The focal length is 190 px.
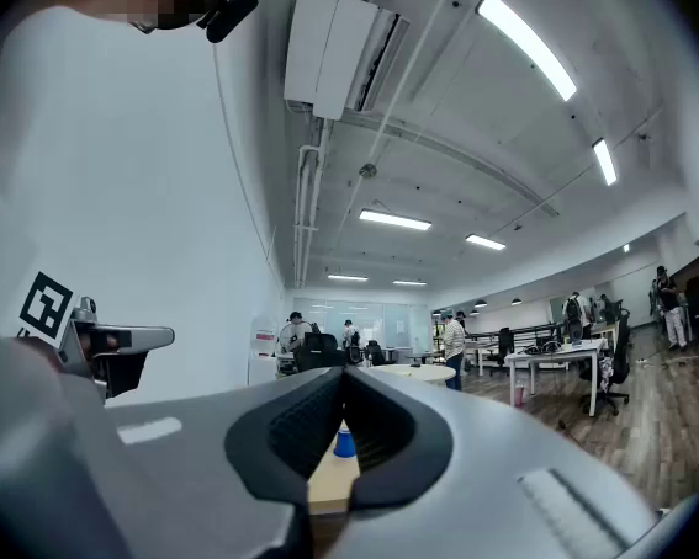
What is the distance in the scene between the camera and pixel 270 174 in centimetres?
199.8

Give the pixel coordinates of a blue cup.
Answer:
(344,443)

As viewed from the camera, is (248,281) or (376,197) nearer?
(248,281)

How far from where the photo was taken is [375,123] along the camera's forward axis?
5.888 feet

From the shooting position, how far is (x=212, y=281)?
961 mm

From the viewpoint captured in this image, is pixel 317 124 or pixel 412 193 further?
pixel 412 193

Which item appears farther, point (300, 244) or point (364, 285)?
point (364, 285)

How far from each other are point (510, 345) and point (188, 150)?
18.995ft

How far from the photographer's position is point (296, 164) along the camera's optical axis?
7.911 ft

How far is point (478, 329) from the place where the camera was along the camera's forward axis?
216.81 inches

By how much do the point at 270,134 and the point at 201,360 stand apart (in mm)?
2242

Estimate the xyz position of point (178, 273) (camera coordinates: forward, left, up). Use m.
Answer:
(0.615, 0.723, 0.019)

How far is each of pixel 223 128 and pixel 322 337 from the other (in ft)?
5.572

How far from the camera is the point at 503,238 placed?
164.47 inches

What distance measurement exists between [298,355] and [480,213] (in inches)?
176.25

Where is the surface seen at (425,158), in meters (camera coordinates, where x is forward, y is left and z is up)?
(2.390, -1.164, 1.820)

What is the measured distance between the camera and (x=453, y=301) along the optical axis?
5.511 m

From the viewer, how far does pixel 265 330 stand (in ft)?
6.312
